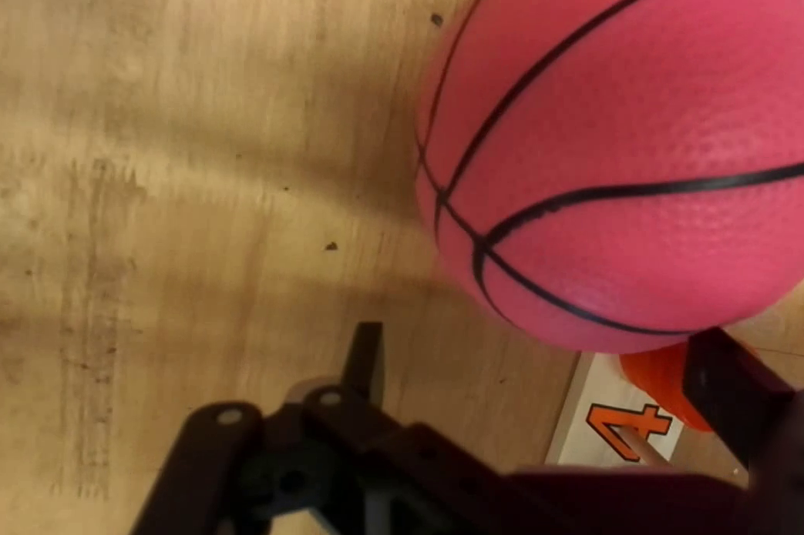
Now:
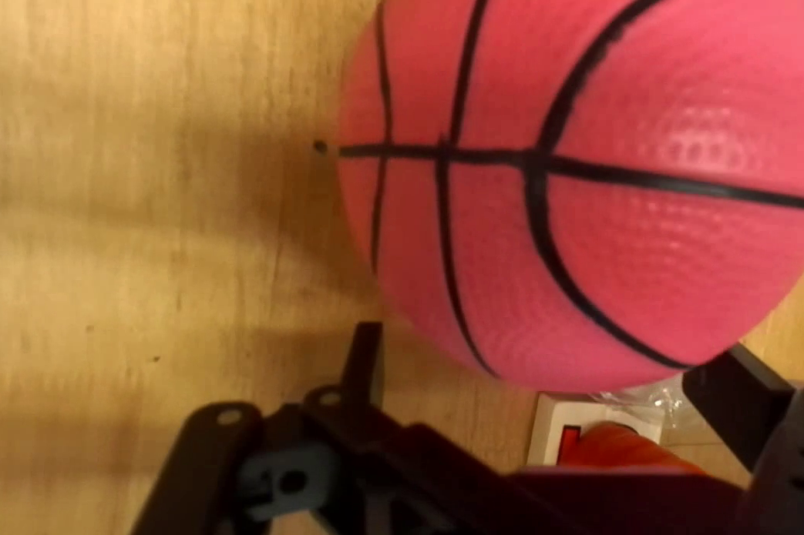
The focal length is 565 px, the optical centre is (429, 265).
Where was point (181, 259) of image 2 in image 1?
[312, 107]
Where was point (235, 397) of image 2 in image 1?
[344, 232]
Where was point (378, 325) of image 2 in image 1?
on the gripper
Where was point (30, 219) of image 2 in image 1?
[201, 59]
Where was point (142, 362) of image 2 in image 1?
[275, 190]
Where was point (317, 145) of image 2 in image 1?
[434, 16]
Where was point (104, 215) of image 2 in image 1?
[256, 61]
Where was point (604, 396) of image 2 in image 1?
hidden
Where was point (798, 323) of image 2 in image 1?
out of view
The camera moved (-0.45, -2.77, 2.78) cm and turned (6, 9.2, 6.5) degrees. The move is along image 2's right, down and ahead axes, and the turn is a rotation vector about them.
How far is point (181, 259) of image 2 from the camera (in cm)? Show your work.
Match in image 1: (312, 107)
Lens distortion: small
With the camera's turn undone = (312, 107) rotated by (-6, -9.2, -6.5) degrees = (203, 183)
Disparity in y = 183 − 259 = -76 px
Pixels from centre = 183 − 265 = -82 px
Depth = (focal length × move down − pixels from centre × move ahead) ÷ disparity = (565 × (-2.77) − (-82) × 2.78) ÷ (-76) = (-1565.05 − (-227.96)) ÷ (-76) = -1337.09 ÷ (-76) = 17.6 cm
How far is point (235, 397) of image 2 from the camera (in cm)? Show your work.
Match in image 1: (344, 232)
Lens distortion: small
With the camera's turn undone = (344, 232) rotated by (-6, -9.2, -6.5) degrees = (248, 307)
Disparity in y = 307 − 397 = -90 px
Pixels from centre = 307 − 265 = 42 px
Depth = (focal length × move down − pixels from centre × move ahead) ÷ disparity = (565 × (-2.77) − 42 × 2.78) ÷ (-90) = (-1565.05 − 116.76) ÷ (-90) = -1681.81 ÷ (-90) = 18.7 cm
